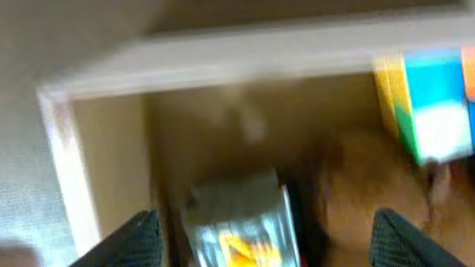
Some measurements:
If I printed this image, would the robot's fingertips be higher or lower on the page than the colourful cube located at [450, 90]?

lower

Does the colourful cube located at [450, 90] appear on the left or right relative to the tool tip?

right

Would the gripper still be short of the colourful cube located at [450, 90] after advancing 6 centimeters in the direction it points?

yes

